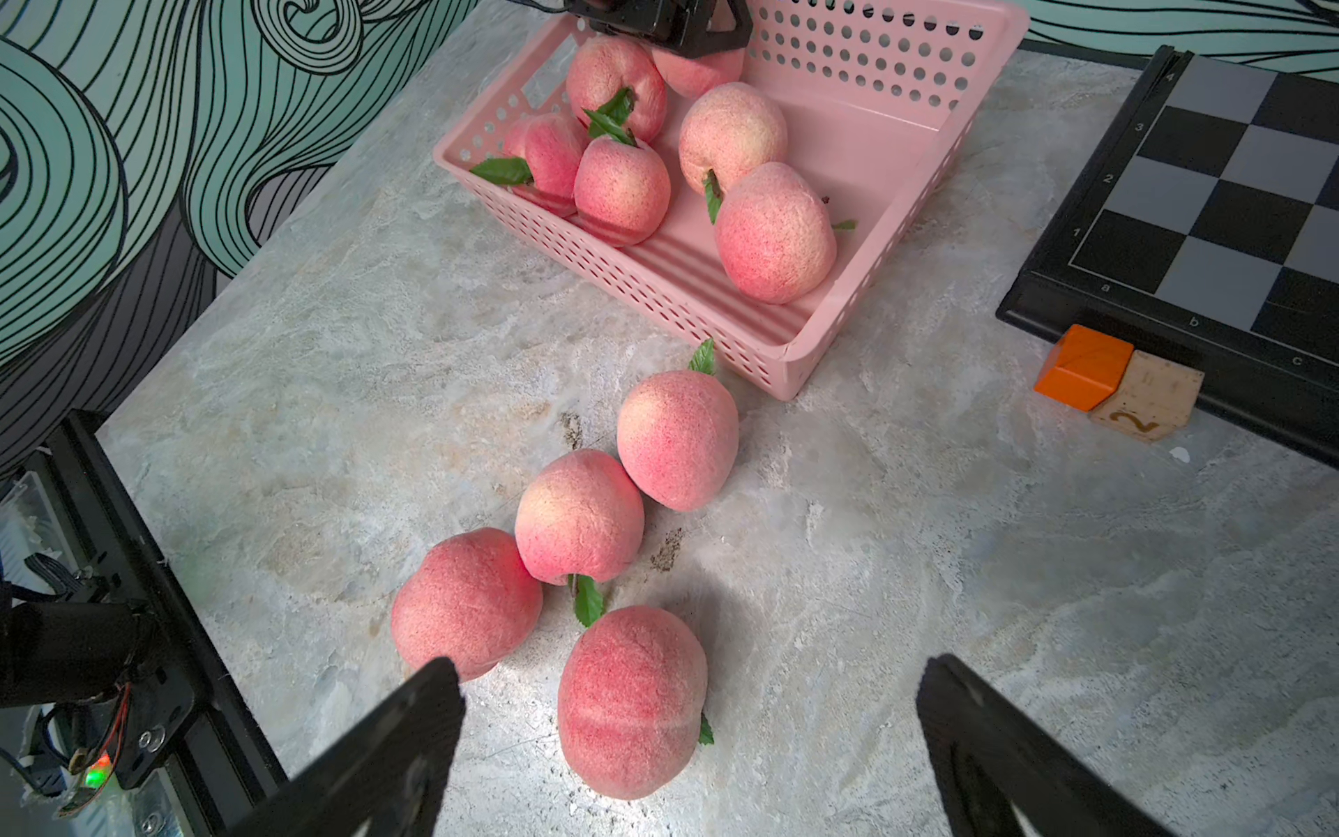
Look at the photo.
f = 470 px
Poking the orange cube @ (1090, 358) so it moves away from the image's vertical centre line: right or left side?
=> Left
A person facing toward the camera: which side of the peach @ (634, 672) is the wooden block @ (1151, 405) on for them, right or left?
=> Left
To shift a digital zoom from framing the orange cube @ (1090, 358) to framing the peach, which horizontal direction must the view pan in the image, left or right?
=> Left
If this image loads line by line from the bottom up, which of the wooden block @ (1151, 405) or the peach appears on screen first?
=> The peach
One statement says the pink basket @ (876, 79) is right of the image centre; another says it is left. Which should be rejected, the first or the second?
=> The second
